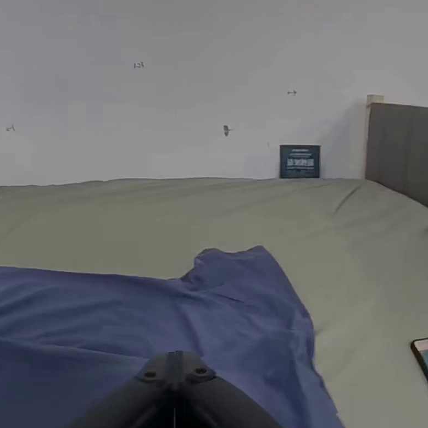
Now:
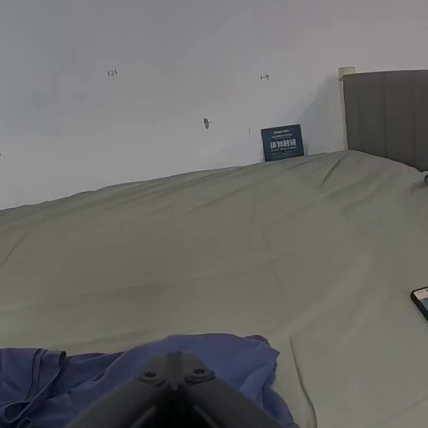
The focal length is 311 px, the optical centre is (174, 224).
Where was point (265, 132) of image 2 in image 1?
[283, 148]
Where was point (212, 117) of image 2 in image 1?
[232, 124]
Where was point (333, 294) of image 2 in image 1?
[333, 330]
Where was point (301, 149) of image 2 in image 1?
[318, 171]
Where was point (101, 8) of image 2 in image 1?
out of view
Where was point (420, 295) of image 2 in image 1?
[420, 346]
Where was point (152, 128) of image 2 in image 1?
[171, 127]
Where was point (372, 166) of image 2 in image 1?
[388, 200]
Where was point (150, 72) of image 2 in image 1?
[177, 70]
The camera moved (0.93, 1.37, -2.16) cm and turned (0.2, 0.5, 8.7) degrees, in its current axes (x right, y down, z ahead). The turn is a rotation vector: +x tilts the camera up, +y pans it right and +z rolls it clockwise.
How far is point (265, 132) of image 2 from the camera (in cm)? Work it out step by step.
In image 1: (283, 148)
Lens distortion: too large to triangulate
Depth by eye ≈ 123.4 cm
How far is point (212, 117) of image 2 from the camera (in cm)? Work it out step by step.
In image 1: (232, 124)
Lens distortion: too large to triangulate
Depth by eye ≈ 122.4 cm
